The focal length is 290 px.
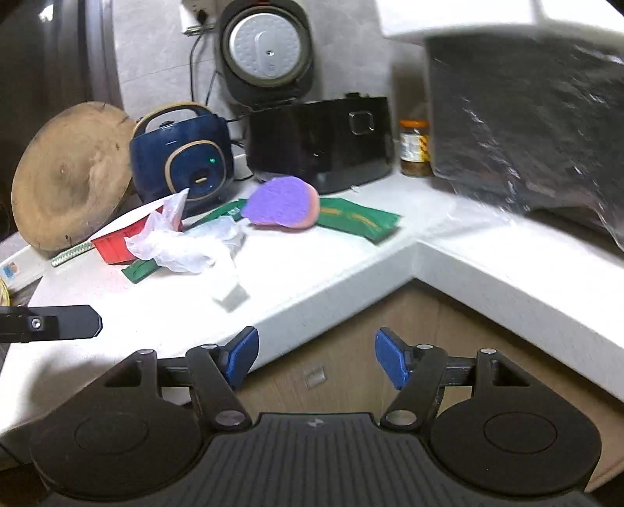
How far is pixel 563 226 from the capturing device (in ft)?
1.046

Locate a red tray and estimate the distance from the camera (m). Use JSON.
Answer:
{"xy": [117, 244], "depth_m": 0.362}

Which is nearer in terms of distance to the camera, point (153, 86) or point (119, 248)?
point (119, 248)

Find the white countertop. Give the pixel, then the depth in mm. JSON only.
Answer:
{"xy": [312, 269], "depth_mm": 316}

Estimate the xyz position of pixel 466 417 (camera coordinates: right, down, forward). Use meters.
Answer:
(0.034, 0.035, 0.054)

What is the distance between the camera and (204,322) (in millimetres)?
264

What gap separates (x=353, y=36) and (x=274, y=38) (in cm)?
20.6

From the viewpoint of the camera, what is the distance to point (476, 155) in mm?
377

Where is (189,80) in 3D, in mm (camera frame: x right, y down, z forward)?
(-327, -482, 588)

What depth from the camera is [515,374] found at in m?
0.070

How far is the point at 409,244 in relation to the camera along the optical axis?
342 millimetres

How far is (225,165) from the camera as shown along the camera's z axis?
0.527 meters

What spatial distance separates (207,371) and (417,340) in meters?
0.418

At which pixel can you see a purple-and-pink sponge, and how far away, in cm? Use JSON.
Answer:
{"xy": [283, 203], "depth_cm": 39.6}

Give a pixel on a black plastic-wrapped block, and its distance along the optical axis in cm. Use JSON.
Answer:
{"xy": [527, 125], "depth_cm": 27.6}

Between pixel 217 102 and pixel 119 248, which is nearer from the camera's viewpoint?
pixel 119 248

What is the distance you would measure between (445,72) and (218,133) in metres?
0.425

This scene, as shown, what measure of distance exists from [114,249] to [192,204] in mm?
184

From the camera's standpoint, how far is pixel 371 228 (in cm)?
34.7

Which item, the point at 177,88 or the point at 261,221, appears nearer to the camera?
the point at 261,221

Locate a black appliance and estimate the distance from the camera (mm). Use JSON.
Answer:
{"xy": [320, 140], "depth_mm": 463}

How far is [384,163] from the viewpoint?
0.550 meters

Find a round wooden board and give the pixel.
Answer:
(70, 176)
